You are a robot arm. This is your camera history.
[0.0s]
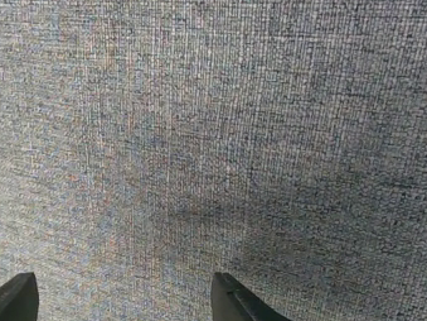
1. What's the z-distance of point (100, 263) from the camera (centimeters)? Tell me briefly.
Estimated at 18.2cm.
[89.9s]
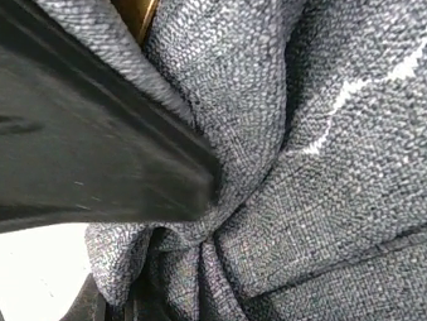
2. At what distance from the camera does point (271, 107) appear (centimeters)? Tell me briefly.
The camera is 8.8cm from point (271, 107).
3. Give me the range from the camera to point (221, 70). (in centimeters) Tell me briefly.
Estimated at 8.5cm.
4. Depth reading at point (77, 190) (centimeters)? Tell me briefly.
Somewhere near 9.1cm.
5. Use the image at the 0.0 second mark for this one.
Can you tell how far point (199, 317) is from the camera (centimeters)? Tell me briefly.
It's about 17.0cm away.
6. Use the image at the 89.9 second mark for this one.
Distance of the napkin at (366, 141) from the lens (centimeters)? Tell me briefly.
That's 8.5cm.
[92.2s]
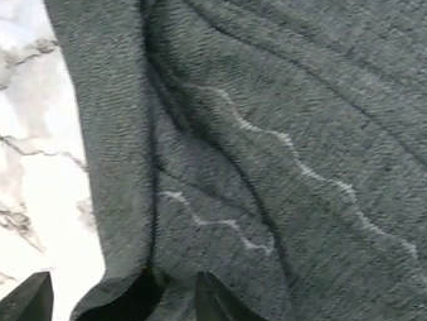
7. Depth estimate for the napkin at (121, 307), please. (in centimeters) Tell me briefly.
The napkin at (121, 307) sits about 16.1cm away.
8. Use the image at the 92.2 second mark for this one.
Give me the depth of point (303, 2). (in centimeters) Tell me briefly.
Depth: 14.6cm.
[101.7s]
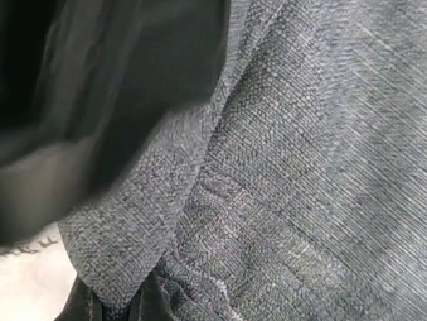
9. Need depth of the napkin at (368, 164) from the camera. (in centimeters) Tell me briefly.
I'd estimate 14.8cm.
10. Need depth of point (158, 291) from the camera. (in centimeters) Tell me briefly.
Somewhere near 12.1cm.
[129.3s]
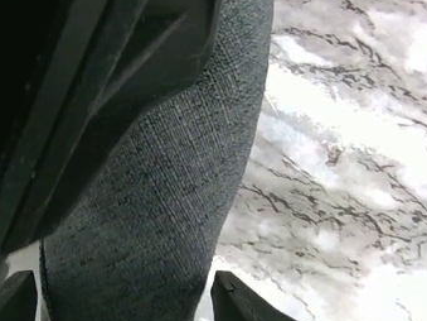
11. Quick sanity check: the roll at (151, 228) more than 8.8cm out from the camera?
Yes.
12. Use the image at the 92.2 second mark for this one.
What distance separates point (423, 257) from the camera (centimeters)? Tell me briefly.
13.6cm, roughly.
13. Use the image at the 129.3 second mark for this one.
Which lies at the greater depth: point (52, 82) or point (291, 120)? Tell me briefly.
Point (291, 120), I'd say.
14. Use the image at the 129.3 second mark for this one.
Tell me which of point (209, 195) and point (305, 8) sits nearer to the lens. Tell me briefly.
point (209, 195)
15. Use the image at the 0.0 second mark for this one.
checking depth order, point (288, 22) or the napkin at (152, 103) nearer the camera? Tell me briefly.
Looks like point (288, 22).
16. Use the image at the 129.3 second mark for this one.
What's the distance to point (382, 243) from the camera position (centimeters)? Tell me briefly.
19.5cm, roughly.
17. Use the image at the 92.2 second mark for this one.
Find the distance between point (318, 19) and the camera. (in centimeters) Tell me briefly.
Roughly 14.6cm from the viewpoint.
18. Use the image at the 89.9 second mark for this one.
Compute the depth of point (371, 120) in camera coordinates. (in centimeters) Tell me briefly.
8.4cm from the camera.
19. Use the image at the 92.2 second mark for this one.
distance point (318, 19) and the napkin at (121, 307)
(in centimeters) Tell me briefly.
10.7cm
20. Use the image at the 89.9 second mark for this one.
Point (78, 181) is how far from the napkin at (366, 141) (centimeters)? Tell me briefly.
My estimate is 5.0cm.
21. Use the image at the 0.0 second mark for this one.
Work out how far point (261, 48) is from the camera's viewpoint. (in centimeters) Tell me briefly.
13.2cm.
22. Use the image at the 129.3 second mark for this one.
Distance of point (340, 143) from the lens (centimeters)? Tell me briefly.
Depth: 18.4cm.
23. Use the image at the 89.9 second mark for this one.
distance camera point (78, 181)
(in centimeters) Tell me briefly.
Around 9.0cm.
